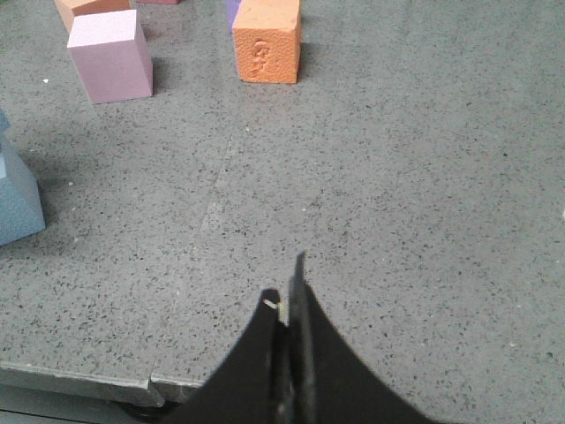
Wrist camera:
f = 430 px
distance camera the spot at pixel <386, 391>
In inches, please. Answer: 3
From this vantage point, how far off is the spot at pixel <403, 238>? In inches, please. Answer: 12
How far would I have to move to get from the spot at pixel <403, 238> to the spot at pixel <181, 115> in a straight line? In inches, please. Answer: 9
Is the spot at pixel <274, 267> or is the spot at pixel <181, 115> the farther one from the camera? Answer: spot at pixel <181, 115>
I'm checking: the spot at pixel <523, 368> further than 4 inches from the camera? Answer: yes
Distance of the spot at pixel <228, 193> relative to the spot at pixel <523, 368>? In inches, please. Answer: 9
